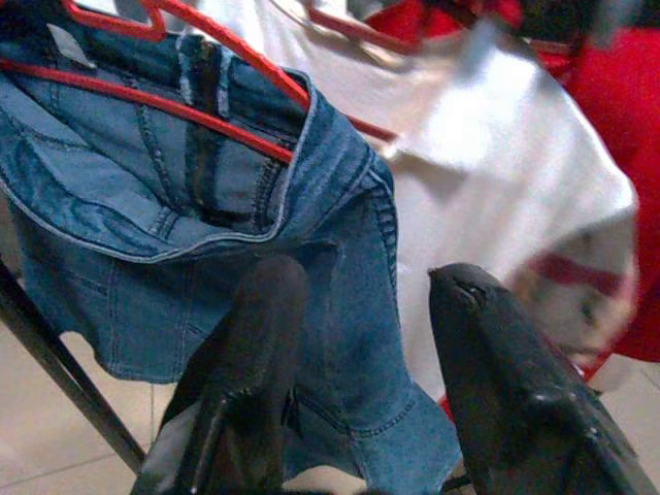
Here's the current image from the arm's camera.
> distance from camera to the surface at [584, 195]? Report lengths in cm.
About 25.7 cm
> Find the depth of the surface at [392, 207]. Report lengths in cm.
About 19.3 cm
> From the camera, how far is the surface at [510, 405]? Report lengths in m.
About 0.062 m
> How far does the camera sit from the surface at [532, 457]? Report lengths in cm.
About 6.2 cm
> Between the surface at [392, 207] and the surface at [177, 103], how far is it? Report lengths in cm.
About 14.0 cm
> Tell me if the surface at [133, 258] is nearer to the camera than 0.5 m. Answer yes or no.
Yes
